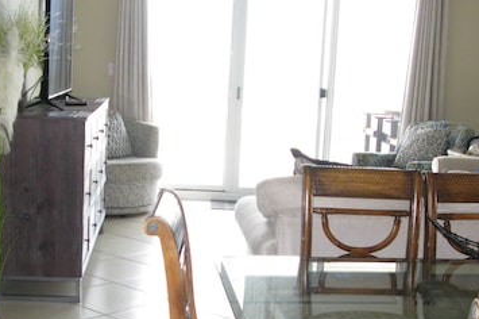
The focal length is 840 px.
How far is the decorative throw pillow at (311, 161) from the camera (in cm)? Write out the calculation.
Edge pixels: (291, 147), (348, 165)
Physical span ~ 32.5 cm
Span in the image = sqrt((348 - 291)**2 + (165 - 147)**2) = 60 px
Depth = focal length * physical span / span in the image = 840 * 32.5 / 60 = 455.0 cm
